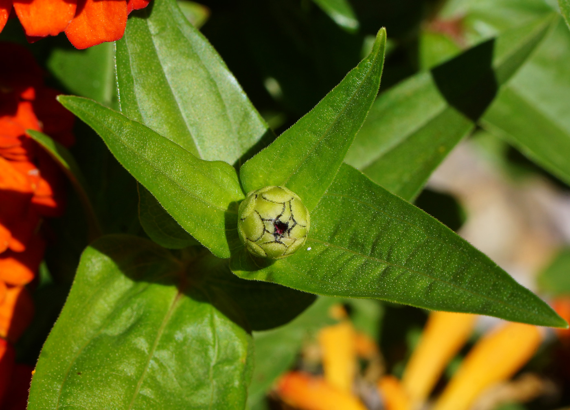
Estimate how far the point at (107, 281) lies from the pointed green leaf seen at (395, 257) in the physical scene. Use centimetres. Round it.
5 centimetres
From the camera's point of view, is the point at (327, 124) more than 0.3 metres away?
no
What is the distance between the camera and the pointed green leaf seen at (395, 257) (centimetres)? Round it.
14 centimetres
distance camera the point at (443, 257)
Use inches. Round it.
6 inches
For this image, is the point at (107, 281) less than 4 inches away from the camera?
no
